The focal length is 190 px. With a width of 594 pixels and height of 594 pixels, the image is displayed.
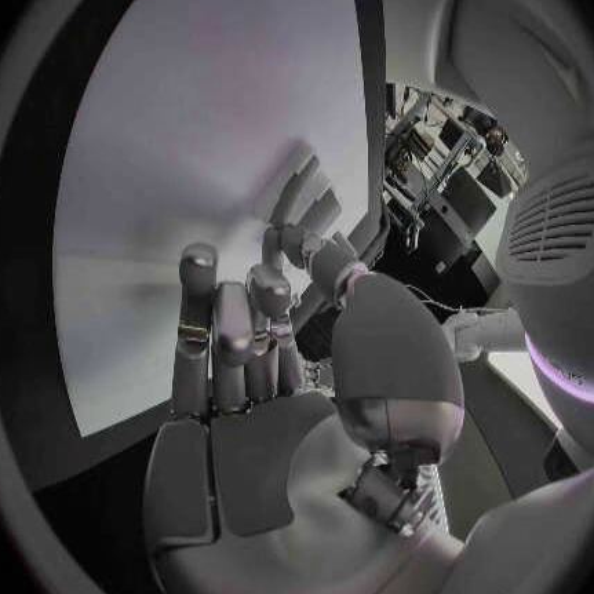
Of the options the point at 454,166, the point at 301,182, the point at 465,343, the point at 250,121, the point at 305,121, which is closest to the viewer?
the point at 250,121

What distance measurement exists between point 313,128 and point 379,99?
0.087 metres

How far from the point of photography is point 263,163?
106mm

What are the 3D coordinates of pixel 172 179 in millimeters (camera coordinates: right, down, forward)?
(-62, -45, 73)

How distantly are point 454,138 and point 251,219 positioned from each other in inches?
64.26

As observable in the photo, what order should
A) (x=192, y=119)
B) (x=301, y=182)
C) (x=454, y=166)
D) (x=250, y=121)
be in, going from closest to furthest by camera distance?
(x=192, y=119) < (x=250, y=121) < (x=301, y=182) < (x=454, y=166)

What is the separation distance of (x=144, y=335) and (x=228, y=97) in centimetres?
14.7

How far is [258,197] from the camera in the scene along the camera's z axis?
125 mm

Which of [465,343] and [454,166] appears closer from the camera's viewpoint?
[465,343]

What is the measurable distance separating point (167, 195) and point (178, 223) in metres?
0.018

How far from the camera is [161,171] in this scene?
0.216 feet

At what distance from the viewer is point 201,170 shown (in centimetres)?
8.1

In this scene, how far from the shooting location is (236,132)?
7.9 centimetres

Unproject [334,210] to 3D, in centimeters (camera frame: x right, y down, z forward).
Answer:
(3.2, -6.1, 15.3)

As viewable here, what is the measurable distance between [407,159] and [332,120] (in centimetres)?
126.8

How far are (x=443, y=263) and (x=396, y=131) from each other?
0.750 m

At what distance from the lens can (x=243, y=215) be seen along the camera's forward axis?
0.127 m

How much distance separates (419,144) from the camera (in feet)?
2.991

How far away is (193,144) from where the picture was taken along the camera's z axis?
69mm

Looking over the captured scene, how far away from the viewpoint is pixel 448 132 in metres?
0.880

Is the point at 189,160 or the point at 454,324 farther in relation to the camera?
the point at 454,324

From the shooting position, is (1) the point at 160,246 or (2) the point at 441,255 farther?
(2) the point at 441,255

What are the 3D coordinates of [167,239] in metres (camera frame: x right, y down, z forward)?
(-0.077, -0.026, 0.092)
